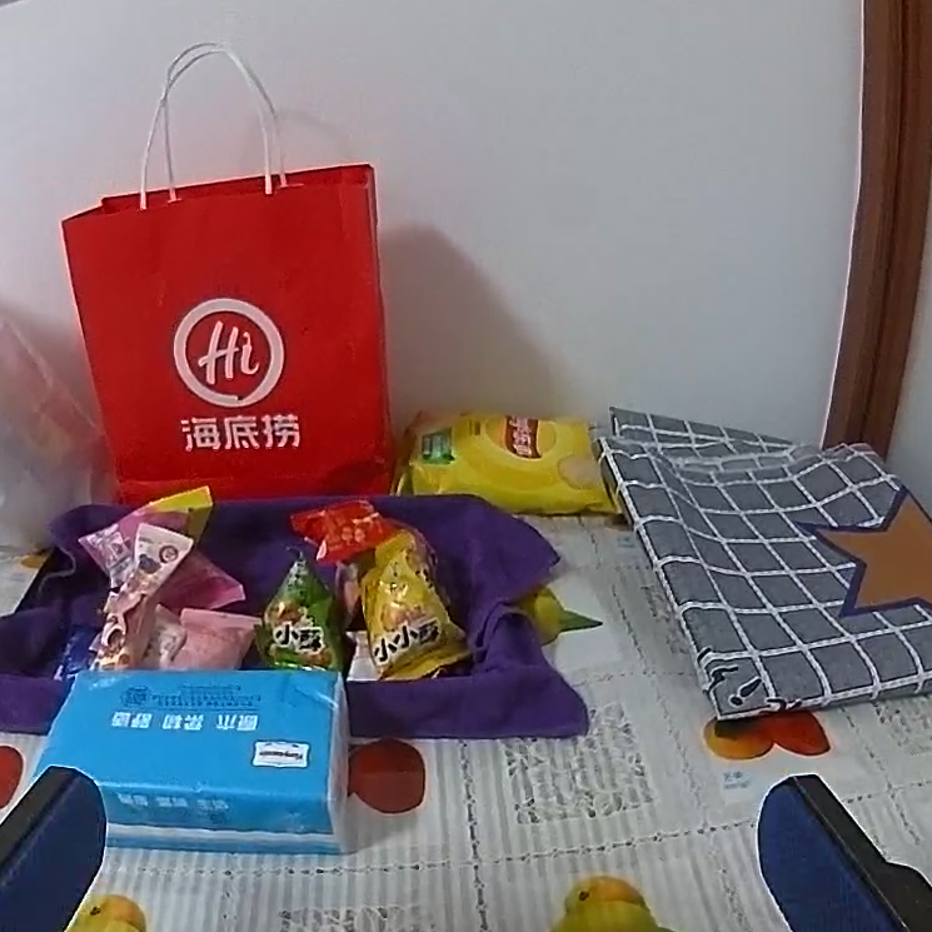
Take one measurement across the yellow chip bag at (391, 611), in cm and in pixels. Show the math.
Real size: about 4.6 cm
Endpoints: (365, 623), (438, 592)
Size in the image = sqrt((438 - 365)^2 + (623 - 592)^2) = 79 px
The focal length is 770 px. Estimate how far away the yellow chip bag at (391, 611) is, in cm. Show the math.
Depth = focal length * real size / size in the image = 770 * 4.6 / 79 = 44.8 cm
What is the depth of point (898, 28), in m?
0.47
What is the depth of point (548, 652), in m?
0.49
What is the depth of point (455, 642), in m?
0.46
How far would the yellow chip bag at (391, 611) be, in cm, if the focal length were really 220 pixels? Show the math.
Depth = focal length * real size / size in the image = 220 * 4.6 / 79 = 12.8 cm
